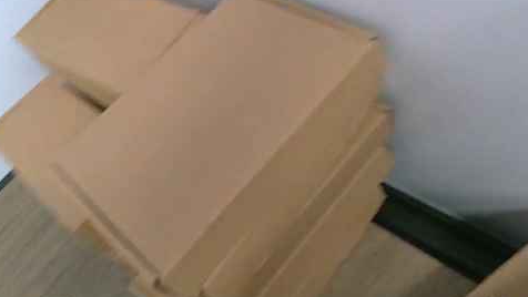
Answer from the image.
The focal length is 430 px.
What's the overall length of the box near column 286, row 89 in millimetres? 201 mm
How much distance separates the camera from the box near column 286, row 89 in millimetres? 274 mm
